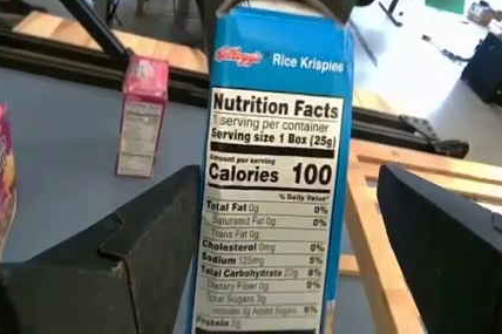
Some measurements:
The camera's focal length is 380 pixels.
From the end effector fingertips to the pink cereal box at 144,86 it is 12 in.
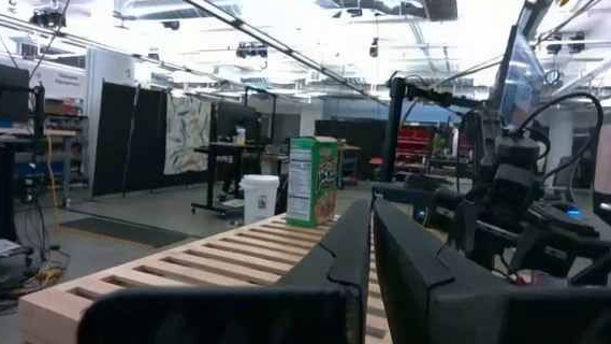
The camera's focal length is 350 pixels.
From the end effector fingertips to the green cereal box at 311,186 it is 15 in.
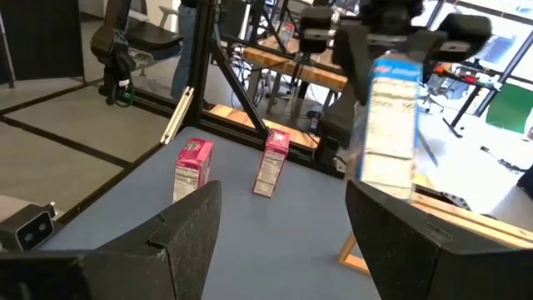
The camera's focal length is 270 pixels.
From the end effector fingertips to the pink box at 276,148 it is 15 in.
